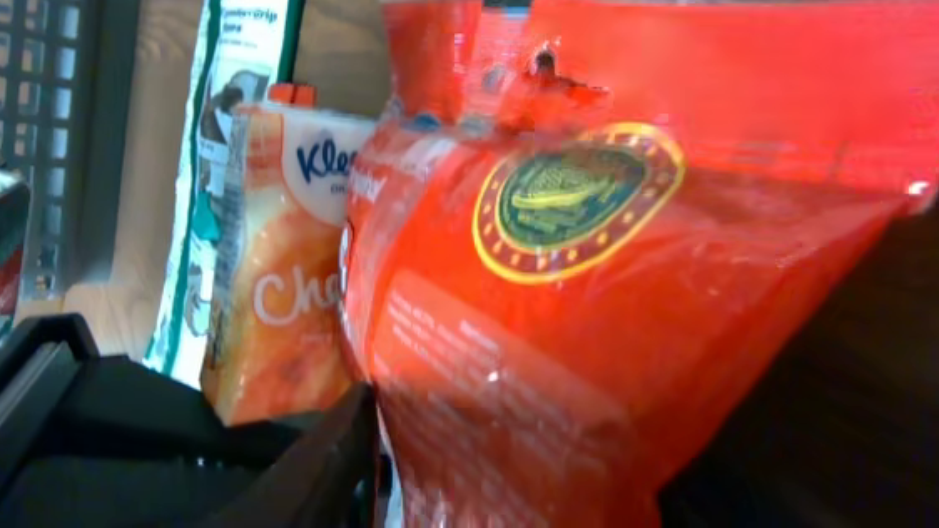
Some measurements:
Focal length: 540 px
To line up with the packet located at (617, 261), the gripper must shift right.
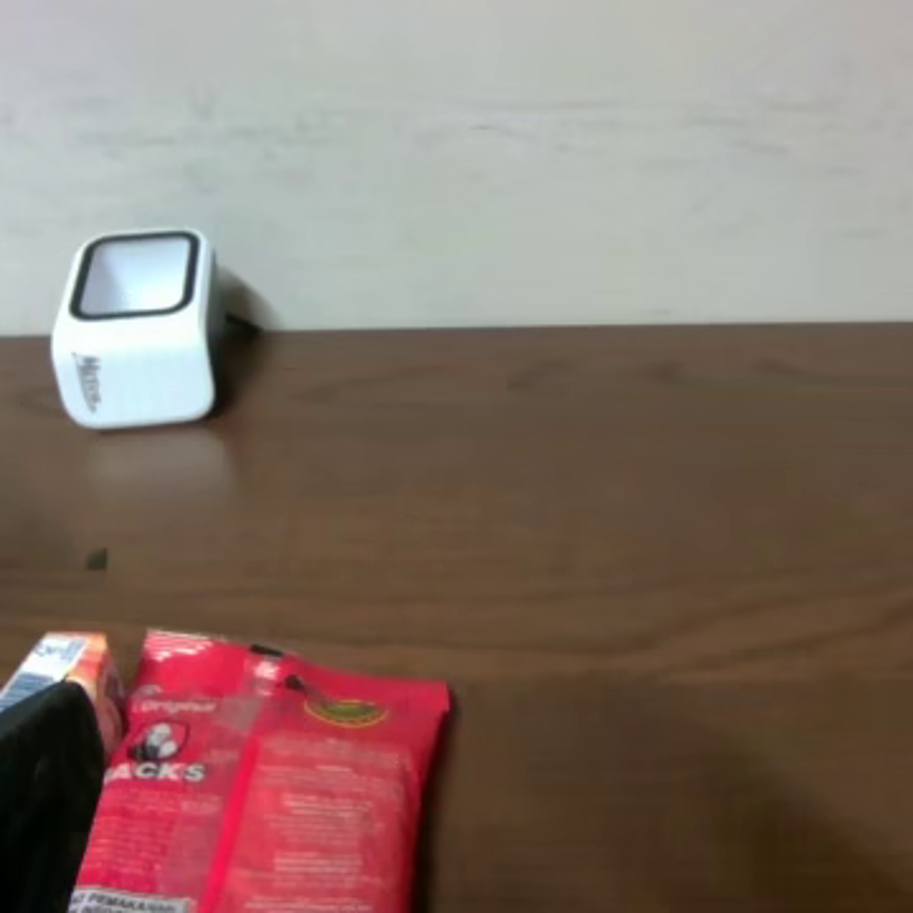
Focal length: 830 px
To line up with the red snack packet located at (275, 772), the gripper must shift left.
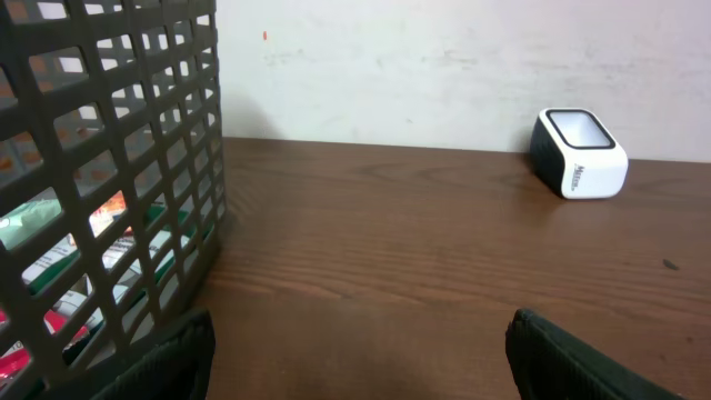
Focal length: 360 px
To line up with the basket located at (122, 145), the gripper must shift left.
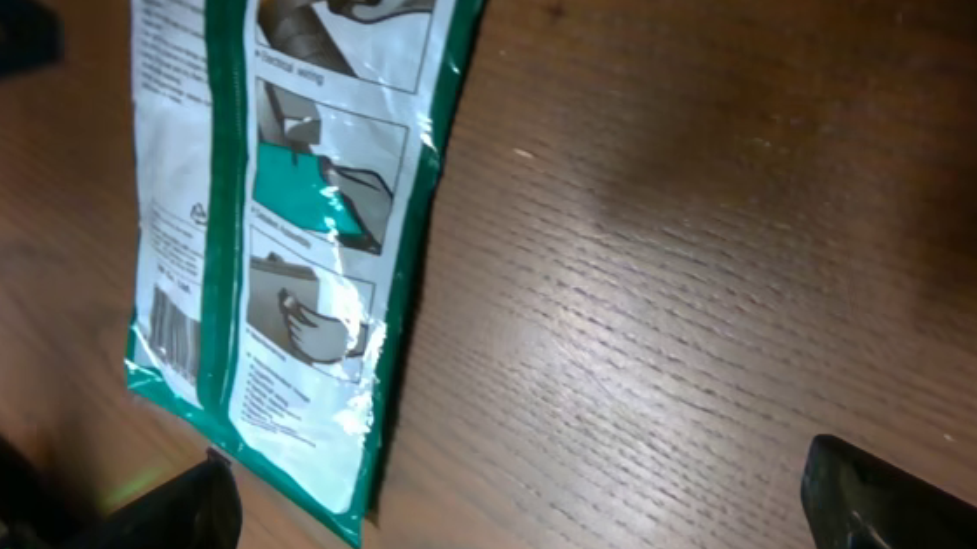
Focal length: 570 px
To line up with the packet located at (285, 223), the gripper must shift left.
